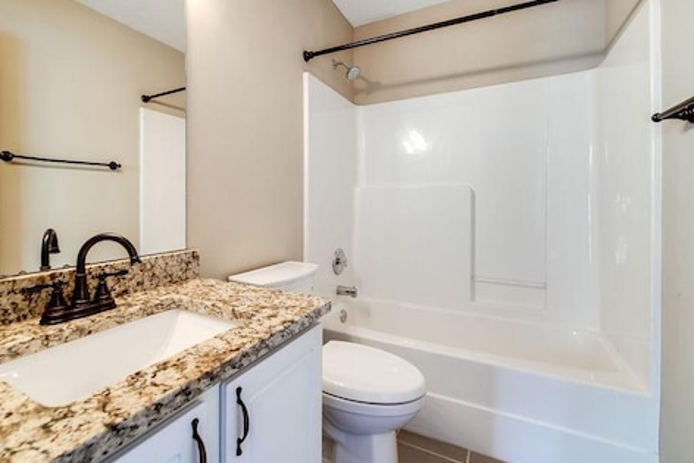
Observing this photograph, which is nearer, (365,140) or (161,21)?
(161,21)

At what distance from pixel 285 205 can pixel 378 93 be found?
1312mm

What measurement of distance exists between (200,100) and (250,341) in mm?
978

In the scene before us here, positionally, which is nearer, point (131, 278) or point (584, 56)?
point (131, 278)

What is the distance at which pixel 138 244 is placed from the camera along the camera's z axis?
1.03m

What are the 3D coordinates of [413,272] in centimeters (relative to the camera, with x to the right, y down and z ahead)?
(44, 27, 244)

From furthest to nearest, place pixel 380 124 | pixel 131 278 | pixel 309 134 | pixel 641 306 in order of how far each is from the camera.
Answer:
1. pixel 380 124
2. pixel 309 134
3. pixel 641 306
4. pixel 131 278

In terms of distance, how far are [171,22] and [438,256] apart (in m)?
2.01

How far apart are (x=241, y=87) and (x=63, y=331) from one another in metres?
1.14

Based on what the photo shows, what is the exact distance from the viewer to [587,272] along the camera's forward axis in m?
2.09

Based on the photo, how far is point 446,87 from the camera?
2333mm

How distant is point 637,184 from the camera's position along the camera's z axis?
61.1 inches

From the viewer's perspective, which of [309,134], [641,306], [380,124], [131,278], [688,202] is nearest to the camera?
[131,278]

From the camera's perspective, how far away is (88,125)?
87 cm

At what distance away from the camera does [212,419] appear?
636 mm

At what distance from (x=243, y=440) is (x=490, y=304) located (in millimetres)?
1927

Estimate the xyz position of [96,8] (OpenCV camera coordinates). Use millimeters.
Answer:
(-761, -677, 880)

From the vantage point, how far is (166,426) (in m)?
0.54

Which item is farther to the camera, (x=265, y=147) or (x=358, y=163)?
(x=358, y=163)

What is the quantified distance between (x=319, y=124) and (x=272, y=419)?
5.45 ft

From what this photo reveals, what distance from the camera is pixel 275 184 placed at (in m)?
1.67

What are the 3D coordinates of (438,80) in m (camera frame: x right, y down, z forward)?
(0.62, -1.08, 2.35)

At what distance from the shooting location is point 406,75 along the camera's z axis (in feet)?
7.95
